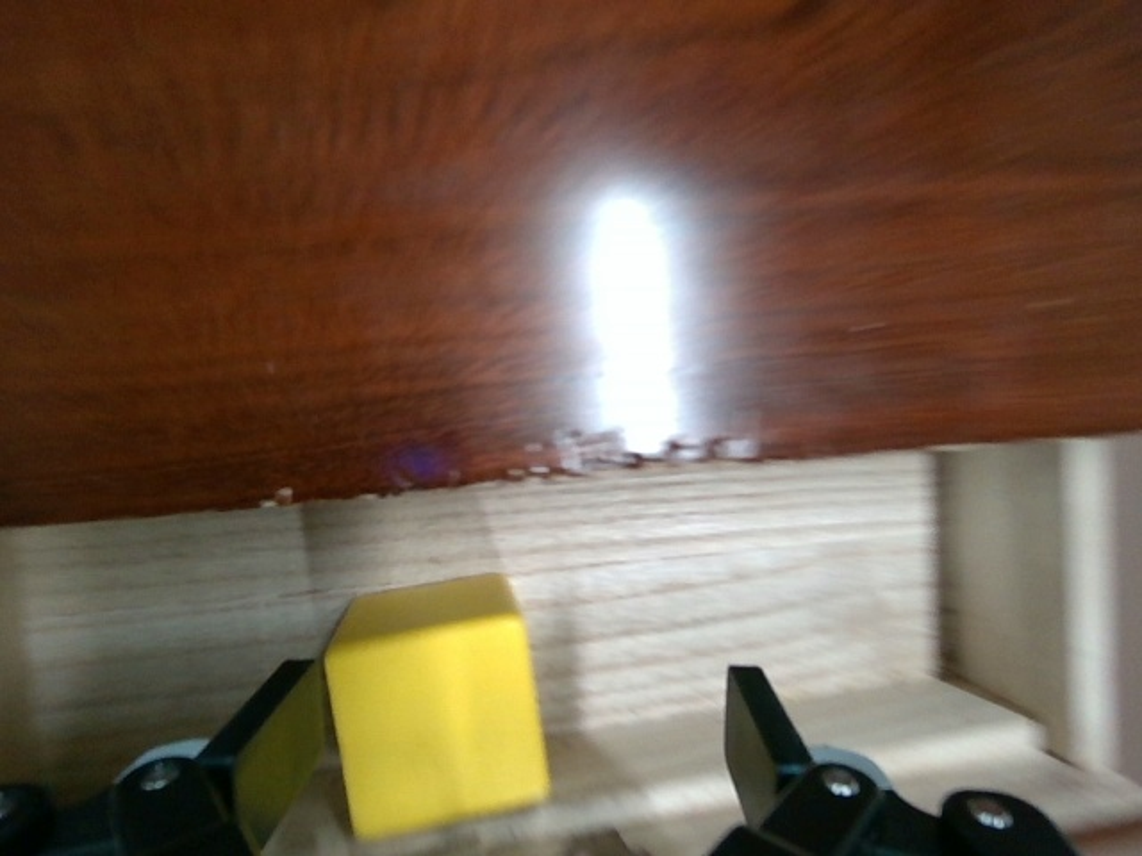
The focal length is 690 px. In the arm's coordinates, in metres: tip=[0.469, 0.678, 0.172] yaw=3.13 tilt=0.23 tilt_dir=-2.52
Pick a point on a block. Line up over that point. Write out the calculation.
Block: pixel (438, 707)
Where the gripper would land: (523, 665)
Gap right in the image ≈ -0.022 m
Gap up in the image ≈ -0.009 m
Image right, in the arm's axes = (cos(yaw), sin(yaw)) = (cos(3.13), sin(3.13)) = (-1.000, 0.012)
Image up, in the arm's axes = (-sin(yaw), cos(yaw)) = (-0.012, -1.000)
Move = gap right * image right + gap up * image up = -0.022 * (-1.000, 0.012) + (-0.009) * (-0.012, -1.000) = (0.022, 0.009) m
Goal = tip + move = (0.469, 0.678) + (0.022, 0.009) = (0.491, 0.687) m
Length of the move = sqrt(0.022^2 + 0.009^2) = 0.024 m
Lined up already (within 0.02 m)? 0.024 >= 0.02, so no
